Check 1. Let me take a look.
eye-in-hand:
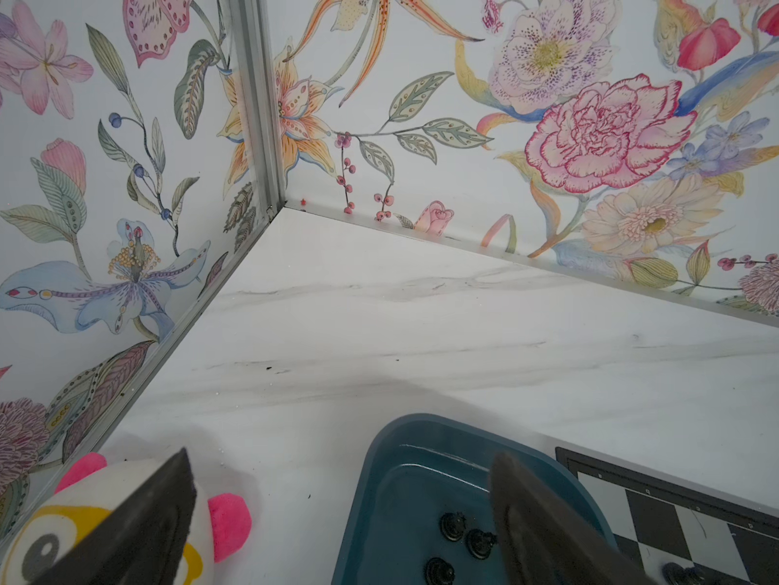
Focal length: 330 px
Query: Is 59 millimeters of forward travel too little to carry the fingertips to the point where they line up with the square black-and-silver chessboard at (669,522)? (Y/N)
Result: Y
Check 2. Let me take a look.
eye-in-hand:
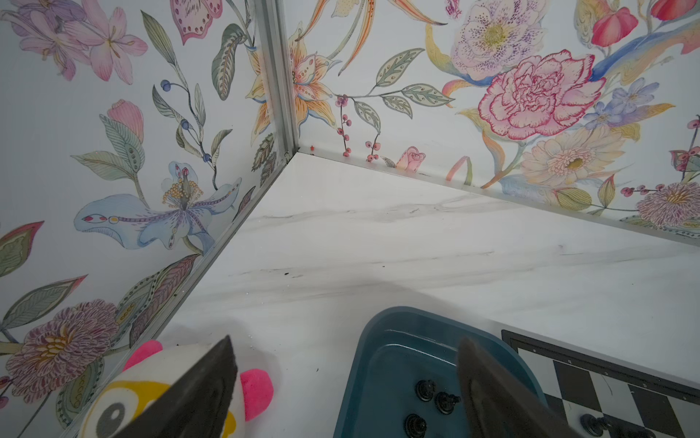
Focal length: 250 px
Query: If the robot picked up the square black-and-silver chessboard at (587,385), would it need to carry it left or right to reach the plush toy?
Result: Left
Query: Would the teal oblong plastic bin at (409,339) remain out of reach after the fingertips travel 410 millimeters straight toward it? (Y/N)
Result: N
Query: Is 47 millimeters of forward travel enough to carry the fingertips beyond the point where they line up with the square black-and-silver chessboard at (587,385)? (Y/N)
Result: N
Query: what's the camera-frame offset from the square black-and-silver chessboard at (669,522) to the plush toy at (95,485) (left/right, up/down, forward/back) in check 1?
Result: Left 412 millimeters, then up 52 millimeters, then back 45 millimeters
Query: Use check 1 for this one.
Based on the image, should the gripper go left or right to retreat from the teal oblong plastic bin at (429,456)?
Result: Left
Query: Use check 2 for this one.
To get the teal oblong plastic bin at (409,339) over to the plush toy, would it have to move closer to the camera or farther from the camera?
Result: Closer
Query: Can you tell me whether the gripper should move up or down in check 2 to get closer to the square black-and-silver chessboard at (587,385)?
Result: Down
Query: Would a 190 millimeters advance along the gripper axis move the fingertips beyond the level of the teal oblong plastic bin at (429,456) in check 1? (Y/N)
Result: Y
